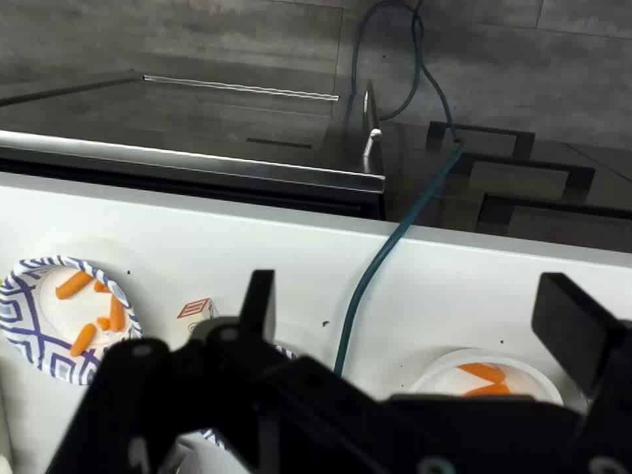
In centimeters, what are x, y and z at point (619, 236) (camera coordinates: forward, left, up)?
(61.3, -38.2, 0.1)

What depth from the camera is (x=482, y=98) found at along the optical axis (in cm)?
121.5

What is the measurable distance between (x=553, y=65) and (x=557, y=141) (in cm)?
18.8

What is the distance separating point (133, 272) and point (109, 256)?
2.9 centimetres

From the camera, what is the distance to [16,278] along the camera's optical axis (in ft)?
1.56

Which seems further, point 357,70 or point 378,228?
point 357,70

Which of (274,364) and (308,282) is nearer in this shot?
(274,364)

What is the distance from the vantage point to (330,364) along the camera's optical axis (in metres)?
0.52

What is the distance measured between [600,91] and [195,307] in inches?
45.21

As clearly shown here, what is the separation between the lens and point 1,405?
0.59 metres

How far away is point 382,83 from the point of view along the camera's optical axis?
4.064ft

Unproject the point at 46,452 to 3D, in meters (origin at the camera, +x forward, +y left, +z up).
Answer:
(0.619, 0.348, -0.278)

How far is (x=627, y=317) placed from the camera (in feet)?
1.53

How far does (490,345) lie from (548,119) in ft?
3.04

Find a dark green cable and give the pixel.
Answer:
(378,263)

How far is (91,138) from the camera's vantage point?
0.51 m

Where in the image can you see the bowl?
(449, 380)

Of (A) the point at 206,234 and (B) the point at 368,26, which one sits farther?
(B) the point at 368,26

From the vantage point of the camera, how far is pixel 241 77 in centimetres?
126.6
